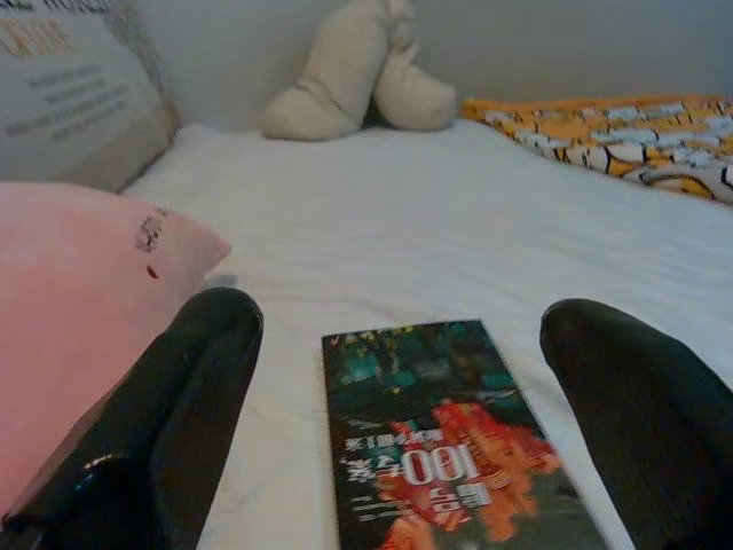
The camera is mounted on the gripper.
Do you have the book in sight?
Yes
